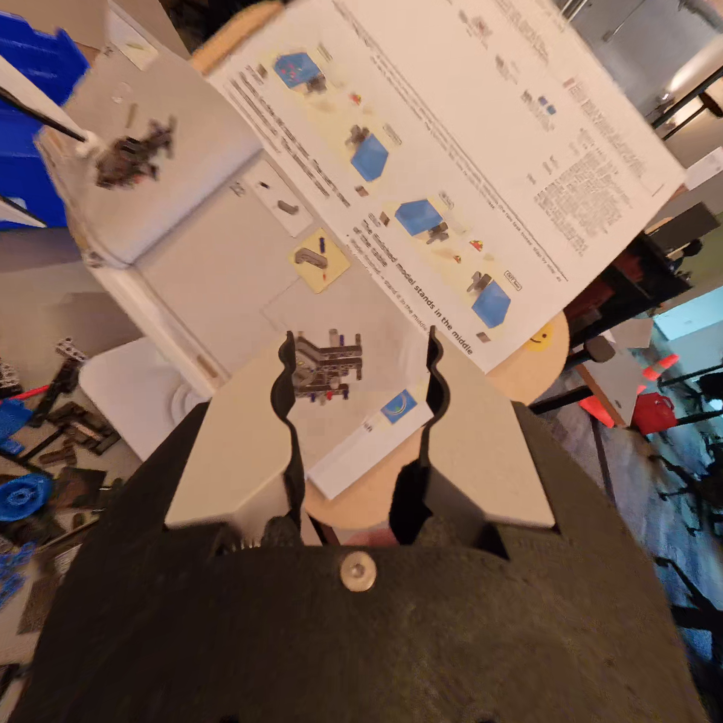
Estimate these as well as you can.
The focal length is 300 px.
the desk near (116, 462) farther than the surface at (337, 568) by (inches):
10
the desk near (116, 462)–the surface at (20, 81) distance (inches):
11
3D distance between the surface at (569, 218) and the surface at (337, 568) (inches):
11
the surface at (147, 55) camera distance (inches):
9
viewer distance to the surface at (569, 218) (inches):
9
